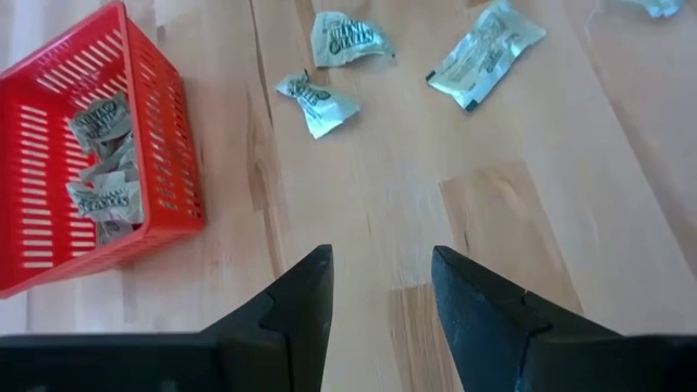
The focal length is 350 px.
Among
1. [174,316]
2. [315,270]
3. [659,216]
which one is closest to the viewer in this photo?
[315,270]

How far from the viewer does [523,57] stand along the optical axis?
182 millimetres

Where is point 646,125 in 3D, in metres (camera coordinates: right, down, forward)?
(0.133, -0.033, 0.158)

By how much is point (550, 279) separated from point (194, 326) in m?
0.197

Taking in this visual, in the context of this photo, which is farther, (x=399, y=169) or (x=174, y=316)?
(x=174, y=316)

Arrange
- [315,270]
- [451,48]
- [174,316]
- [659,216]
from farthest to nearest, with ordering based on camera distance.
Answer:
[174,316], [451,48], [659,216], [315,270]

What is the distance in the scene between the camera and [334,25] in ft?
0.694

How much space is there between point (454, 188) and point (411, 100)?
56 millimetres

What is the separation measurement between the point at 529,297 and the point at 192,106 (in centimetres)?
24.8

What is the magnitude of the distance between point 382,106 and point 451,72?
0.041m

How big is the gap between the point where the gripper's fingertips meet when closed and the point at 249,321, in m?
0.056

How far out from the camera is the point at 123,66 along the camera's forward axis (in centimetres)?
24.4

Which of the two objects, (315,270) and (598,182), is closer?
(315,270)

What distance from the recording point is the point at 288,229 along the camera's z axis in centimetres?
20.6

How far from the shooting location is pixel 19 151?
8.89 inches

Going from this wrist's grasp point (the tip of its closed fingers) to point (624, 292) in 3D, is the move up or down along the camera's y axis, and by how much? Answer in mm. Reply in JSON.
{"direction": "down", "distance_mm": 21}

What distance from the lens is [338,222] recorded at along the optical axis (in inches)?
7.73

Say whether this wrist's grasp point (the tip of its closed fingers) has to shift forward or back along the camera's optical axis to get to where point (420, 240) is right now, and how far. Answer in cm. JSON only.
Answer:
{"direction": "forward", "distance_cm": 7.1}

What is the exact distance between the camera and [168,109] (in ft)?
0.730

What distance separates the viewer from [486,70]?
18.0 centimetres

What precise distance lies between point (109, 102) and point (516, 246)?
0.897 feet

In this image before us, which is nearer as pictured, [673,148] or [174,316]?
[673,148]

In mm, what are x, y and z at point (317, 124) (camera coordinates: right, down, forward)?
(-20, -43, 204)

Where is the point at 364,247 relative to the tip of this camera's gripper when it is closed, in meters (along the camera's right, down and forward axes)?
(-0.003, 0.007, 0.079)

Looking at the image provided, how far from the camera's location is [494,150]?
177 millimetres

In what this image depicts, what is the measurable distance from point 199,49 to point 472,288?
0.861 ft

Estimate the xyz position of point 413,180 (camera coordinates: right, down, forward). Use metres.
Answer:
(0.033, -0.010, 0.188)
